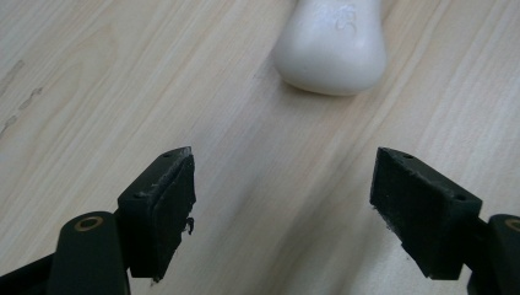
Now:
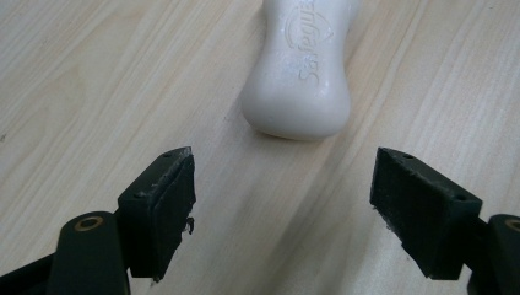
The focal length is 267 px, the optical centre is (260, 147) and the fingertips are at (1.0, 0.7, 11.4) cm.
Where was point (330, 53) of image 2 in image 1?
[368, 3]
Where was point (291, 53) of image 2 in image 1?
[328, 3]
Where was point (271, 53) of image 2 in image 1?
[307, 4]
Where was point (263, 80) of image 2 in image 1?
[298, 30]
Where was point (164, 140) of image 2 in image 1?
[194, 96]
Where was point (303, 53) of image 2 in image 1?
[340, 3]
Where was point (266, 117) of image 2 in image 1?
[300, 68]
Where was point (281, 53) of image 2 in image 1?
[318, 3]
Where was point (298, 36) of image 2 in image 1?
out of view
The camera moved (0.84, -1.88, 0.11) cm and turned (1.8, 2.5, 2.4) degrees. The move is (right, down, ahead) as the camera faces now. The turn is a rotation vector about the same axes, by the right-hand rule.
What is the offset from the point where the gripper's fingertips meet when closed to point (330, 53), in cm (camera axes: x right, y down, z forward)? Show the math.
In image 1: (368, 3)
Lens distortion: small
Without the rotation = (368, 3) rotated by (-1.8, -2.5, -2.4) degrees = (347, 12)
Disparity in y = 12 - 53 = -41 px
Pixels from centre = 12 - 147 = -135 px
Depth = (focal length * move down - pixels from centre * move ahead) / disparity = (267 * (-1.88) - (-135) * 0.11) / (-41) = (-501.96 - (-14.85)) / (-41) = -487.11 / (-41) = 11.9 cm
Right of the camera = (x - centre x) * depth / focal length = (330 - 260) * 11.9 / 267 = 3.1 cm
Down from the camera = (y - centre y) * depth / focal length = (53 - 147) * 11.9 / 267 = -4.2 cm
Offset = (right, down, depth) - fingertips = (3.1, -4.2, 11.9) - (1.0, 0.7, 11.4) = (2.1, -4.9, 0.5) cm
Between the fingers? no
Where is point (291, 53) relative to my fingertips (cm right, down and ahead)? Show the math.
In image 1: (328, 3)
Lens distortion: small
Without the rotation = (328, 3) rotated by (-1.8, -2.5, -2.4) degrees = (309, 13)
Disparity in y = 13 - 53 = -40 px
Pixels from centre = 13 - 147 = -134 px
Depth = (focal length * move down - pixels from centre * move ahead) / disparity = (267 * (-1.88) - (-134) * 0.11) / (-40) = (-501.96 - (-14.74)) / (-40) = -487.22 / (-40) = 12.2 cm
Right of the camera = (x - centre x) * depth / focal length = (291 - 260) * 12.2 / 267 = 1.4 cm
Down from the camera = (y - centre y) * depth / focal length = (53 - 147) * 12.2 / 267 = -4.3 cm
Offset = (right, down, depth) - fingertips = (1.4, -4.3, 12.2) - (1.0, 0.7, 11.4) = (0.4, -5.0, 0.8) cm
Between the fingers? no
